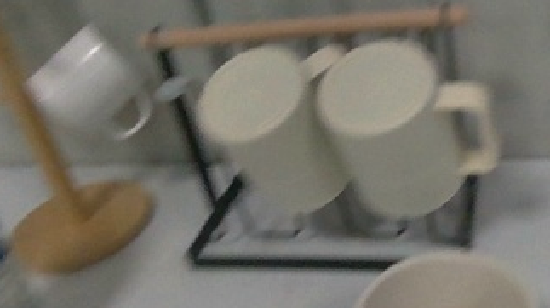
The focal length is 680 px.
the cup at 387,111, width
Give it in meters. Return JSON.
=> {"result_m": 0.094}
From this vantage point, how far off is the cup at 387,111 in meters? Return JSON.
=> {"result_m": 0.398}
